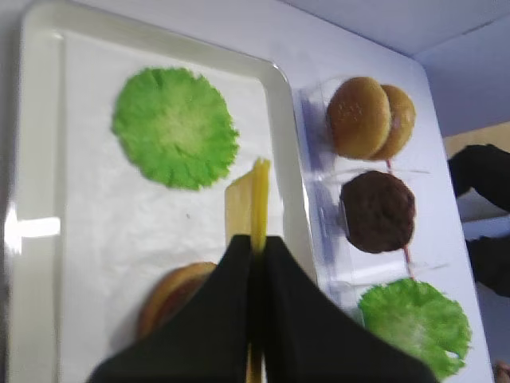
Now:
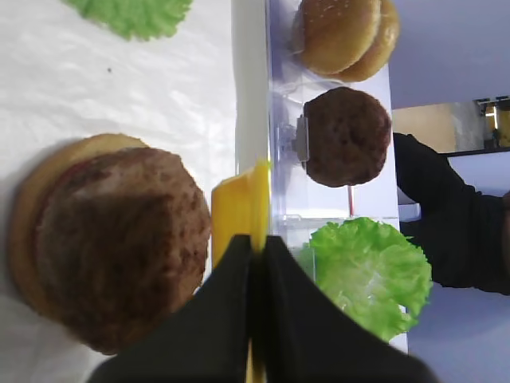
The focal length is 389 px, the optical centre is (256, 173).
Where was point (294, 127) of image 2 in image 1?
[336, 206]
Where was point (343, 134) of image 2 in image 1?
[375, 211]
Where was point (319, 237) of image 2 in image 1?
[367, 298]
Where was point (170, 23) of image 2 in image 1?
[224, 168]
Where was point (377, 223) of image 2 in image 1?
[415, 282]
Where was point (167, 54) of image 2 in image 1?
[225, 188]
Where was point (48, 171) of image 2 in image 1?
[159, 299]
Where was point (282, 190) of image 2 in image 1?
[331, 259]
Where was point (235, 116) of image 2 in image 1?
[281, 214]
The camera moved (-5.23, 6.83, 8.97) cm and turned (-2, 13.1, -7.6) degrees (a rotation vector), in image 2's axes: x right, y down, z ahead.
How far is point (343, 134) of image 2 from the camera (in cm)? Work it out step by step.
Match in image 1: (375, 211)
Lens distortion: small
With the camera's turn undone = (375, 211) rotated by (2, -13.1, 7.6) degrees = (278, 205)
Parallax in y = 205 - 134 = 71 px
Pixels from centre = 205 - 173 = 32 px
Depth = (focal length × move down - pixels from centre × move ahead) / parallax = (389 × 6.83 - 32 × 8.97) / 71 = (2656.87 - 287.04) / 71 = 2369.83 / 71 = 33.4 cm
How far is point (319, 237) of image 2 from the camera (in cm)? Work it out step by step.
Match in image 1: (367, 298)
Lens distortion: small
With the camera's turn undone = (367, 298) rotated by (2, -13.1, 7.6) degrees = (259, 287)
Parallax in x = 259 - 319 = -60 px
Pixels from centre = 259 - 256 = 3 px
Depth = (focal length × move right - pixels from centre × move ahead) / parallax = (389 × (-5.23) - 3 × 8.97) / (-60) = (-2034.47 - 26.91) / (-60) = -2061.38 / (-60) = 34.4 cm
